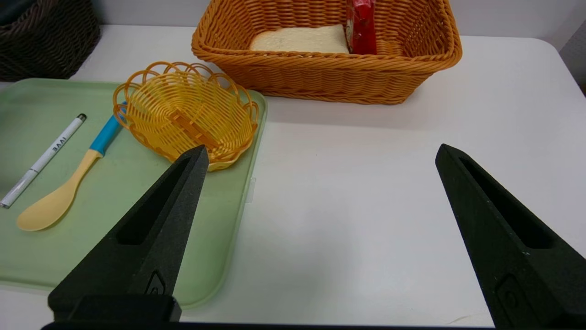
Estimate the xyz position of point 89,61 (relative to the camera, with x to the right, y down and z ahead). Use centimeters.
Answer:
(-32.4, -16.9, 46.5)

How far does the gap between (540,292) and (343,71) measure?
0.289m

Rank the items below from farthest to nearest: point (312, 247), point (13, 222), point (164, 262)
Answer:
1. point (13, 222)
2. point (312, 247)
3. point (164, 262)

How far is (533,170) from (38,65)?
0.630 meters

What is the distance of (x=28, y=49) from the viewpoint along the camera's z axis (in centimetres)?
37.7

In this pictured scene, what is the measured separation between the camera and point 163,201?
0.097 metres

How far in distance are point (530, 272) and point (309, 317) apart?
205 mm

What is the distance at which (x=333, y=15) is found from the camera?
43.3 cm

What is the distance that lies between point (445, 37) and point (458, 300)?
264mm

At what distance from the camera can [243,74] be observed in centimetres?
35.1

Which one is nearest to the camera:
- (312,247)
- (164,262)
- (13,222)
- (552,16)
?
(164,262)

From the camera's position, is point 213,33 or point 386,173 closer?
point 386,173

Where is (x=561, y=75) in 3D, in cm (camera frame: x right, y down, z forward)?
(36.7, -12.8, 40.7)

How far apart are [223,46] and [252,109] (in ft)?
0.396

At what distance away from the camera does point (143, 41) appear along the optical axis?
1.607ft

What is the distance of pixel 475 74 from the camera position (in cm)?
41.6

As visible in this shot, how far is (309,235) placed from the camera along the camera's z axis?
286 millimetres

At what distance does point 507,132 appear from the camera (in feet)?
1.155

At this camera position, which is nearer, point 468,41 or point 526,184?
point 526,184

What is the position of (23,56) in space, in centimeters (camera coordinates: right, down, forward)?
(-35.3, -14.6, 38.5)

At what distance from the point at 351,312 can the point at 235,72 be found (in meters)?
0.280

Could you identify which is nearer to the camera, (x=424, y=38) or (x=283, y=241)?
(x=283, y=241)

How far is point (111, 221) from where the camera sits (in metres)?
0.301
